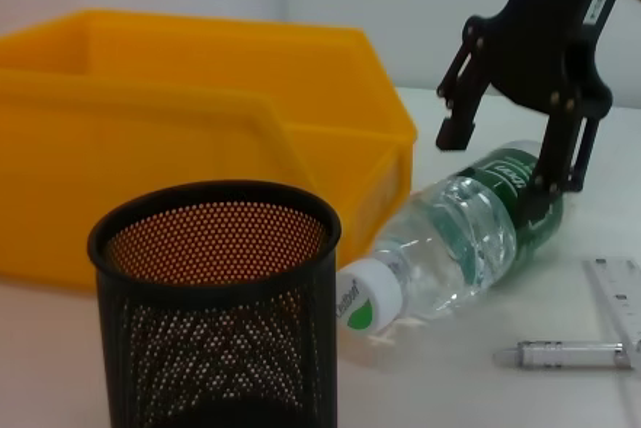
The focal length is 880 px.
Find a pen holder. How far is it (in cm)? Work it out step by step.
Position in the image: (217, 341)
Edge pixels: (101, 325), (335, 325)
Size in the image = 335 - 101 = 234 px
Physical size ≈ 7.3 cm
Depth = focal length · physical size / size in the image = 880 · 7.3 / 234 = 27.5 cm
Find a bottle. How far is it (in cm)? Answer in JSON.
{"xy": [454, 243], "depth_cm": 42.1}
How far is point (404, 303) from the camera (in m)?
0.400
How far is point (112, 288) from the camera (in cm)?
26.2
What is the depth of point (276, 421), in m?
0.281
